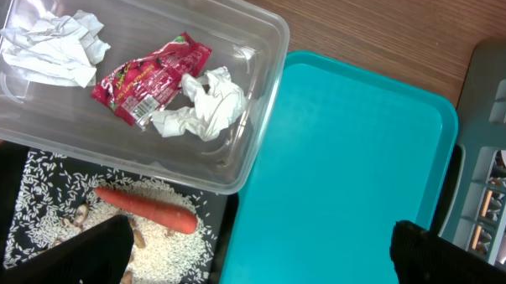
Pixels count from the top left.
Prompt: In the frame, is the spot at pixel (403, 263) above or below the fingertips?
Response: below

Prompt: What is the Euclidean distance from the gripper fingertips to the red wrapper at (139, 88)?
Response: about 284 mm

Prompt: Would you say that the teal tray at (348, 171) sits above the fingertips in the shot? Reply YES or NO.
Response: YES

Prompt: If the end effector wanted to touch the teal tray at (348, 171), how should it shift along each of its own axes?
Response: right by 127 mm, down by 154 mm and forward by 265 mm

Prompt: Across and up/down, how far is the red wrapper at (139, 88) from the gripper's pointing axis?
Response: left by 146 mm and down by 21 mm

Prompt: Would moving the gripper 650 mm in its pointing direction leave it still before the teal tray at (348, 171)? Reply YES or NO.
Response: NO

